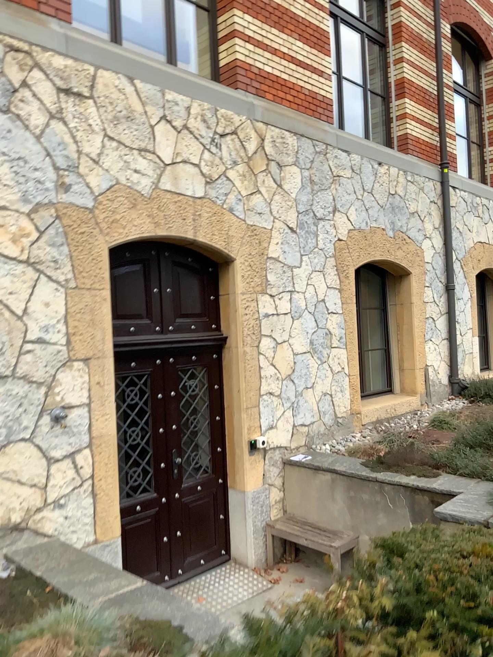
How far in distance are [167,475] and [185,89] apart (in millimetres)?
3280

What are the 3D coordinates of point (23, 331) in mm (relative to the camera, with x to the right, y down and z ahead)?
(-1459, 64, 3576)

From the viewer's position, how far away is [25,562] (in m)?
3.15

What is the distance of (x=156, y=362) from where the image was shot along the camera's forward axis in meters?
4.67

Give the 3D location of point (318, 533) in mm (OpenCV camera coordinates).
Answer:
(645, 1879, 4816)

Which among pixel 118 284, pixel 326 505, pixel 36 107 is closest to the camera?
pixel 36 107

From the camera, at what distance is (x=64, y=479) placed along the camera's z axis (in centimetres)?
374

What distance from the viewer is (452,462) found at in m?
4.61

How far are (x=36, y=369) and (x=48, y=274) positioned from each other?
2.13 feet

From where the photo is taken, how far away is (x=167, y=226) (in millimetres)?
4461

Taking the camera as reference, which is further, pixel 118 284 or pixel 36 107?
pixel 118 284

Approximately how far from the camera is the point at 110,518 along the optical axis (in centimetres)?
403

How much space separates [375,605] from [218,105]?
447 cm

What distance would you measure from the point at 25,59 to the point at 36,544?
313 cm

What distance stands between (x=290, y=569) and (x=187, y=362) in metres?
2.01

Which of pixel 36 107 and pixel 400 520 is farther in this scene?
pixel 400 520

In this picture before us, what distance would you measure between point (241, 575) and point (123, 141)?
383 cm

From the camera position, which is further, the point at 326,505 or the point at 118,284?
the point at 326,505

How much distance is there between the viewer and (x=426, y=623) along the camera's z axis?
1.24m

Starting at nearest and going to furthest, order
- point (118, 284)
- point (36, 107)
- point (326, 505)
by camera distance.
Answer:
point (36, 107) → point (118, 284) → point (326, 505)

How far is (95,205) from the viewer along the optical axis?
13.1ft

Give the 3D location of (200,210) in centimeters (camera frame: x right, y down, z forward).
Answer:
(-39, -96, 471)

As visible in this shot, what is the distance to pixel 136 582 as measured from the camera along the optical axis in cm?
292
